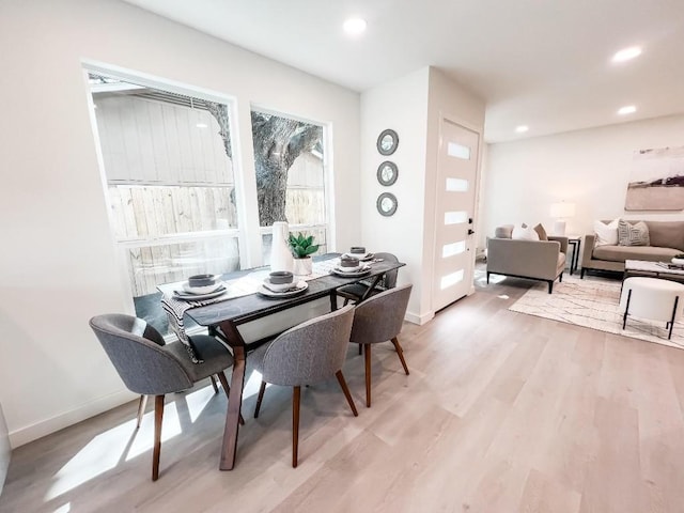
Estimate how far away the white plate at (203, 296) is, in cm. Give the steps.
Endpoints: (173, 297), (224, 293)
Real span ≈ 29.8 cm
Span in the image = √((224 − 173)² + (297 − 293)²) = 51 px
Focal length ≈ 290 px
Depth = focal length × real span ÷ span in the image = 290 × 29.8 ÷ 51 = 169.5 cm
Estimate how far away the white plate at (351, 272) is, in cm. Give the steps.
Endpoints: (331, 271), (370, 270)
Real span ≈ 28.4 cm
Span in the image = √((370 − 331)² + (271 − 270)²) = 39 px
Depth = focal length × real span ÷ span in the image = 290 × 28.4 ÷ 39 = 211.2 cm
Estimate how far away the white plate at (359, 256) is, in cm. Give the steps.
Endpoints: (341, 256), (373, 257)
Real span ≈ 29.3 cm
Span in the image = √((373 − 341)² + (257 − 256)²) = 32 px
Depth = focal length × real span ÷ span in the image = 290 × 29.3 ÷ 32 = 265.5 cm
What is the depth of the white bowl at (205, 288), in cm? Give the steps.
Endpoints: (182, 287), (223, 287)
Real span ≈ 23.9 cm
Span in the image = 223 − 182 = 41 px
Depth = focal length × real span ÷ span in the image = 290 × 23.9 ÷ 41 = 169.0 cm
